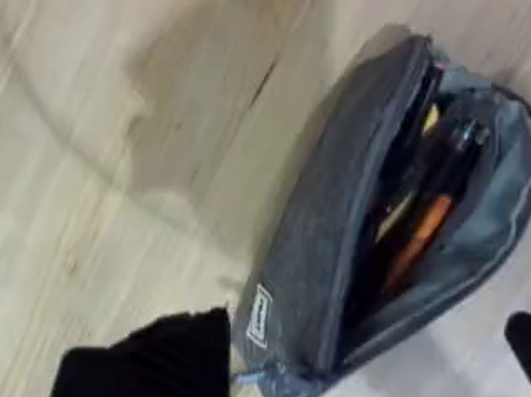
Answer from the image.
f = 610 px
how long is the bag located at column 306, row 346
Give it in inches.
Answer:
7.8 inches, roughly.
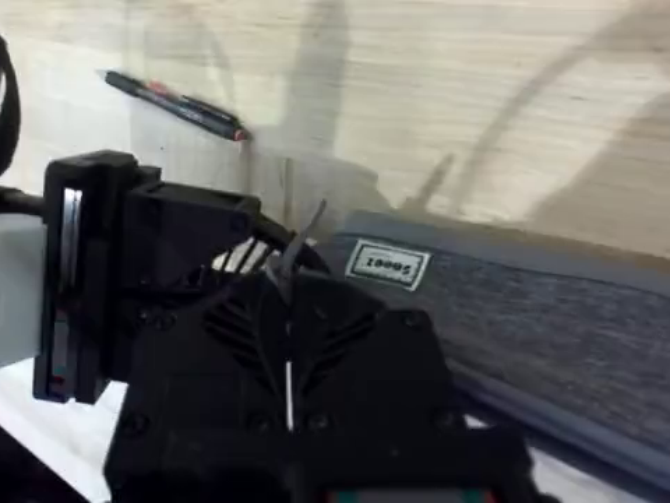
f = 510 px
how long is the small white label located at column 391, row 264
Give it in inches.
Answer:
1.3 inches, roughly.
